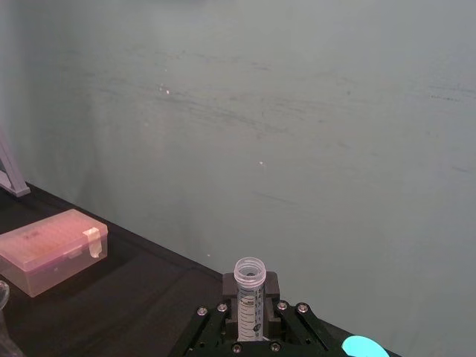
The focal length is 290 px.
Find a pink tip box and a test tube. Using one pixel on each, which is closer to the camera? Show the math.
Pink tip box: pixel (42, 253), depth ≈ 36.3 cm
Test tube: pixel (250, 271), depth ≈ 15.4 cm
Depths: 15.4 < 36.3
Answer: test tube
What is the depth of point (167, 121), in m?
0.842
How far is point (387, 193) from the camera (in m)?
0.623
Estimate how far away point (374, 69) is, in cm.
56.7
